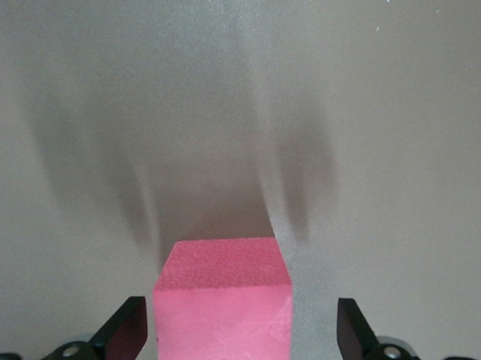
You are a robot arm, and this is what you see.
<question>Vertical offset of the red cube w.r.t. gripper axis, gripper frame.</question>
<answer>0.7 in up</answer>
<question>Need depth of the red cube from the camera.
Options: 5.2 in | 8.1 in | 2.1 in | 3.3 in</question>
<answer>5.2 in</answer>
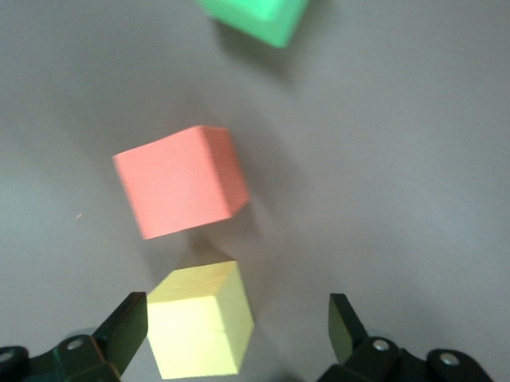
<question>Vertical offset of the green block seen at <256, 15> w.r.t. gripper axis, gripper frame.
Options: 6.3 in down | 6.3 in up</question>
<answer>6.3 in up</answer>
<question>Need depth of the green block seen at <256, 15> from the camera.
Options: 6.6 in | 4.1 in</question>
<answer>6.6 in</answer>
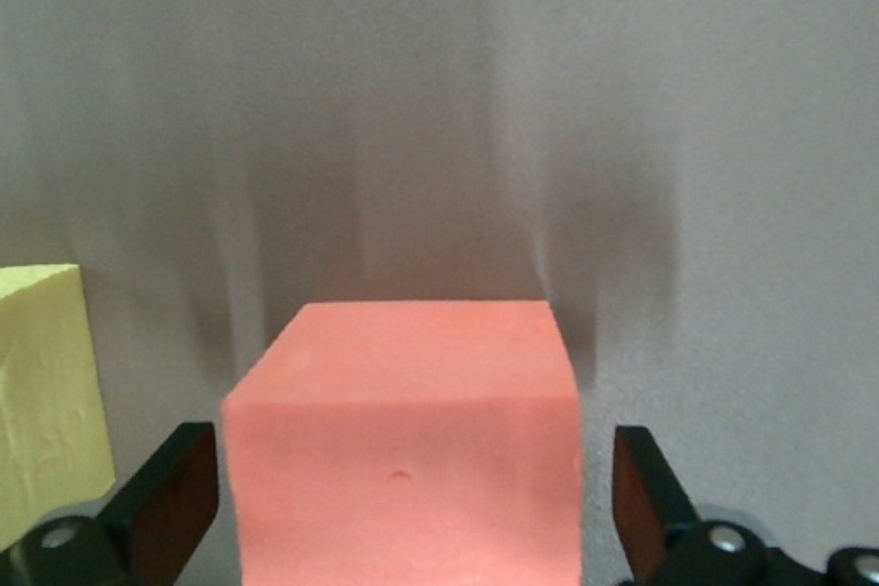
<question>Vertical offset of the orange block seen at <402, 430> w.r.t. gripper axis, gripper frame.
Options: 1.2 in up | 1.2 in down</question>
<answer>1.2 in up</answer>
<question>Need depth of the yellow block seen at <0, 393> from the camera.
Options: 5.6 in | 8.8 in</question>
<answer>5.6 in</answer>
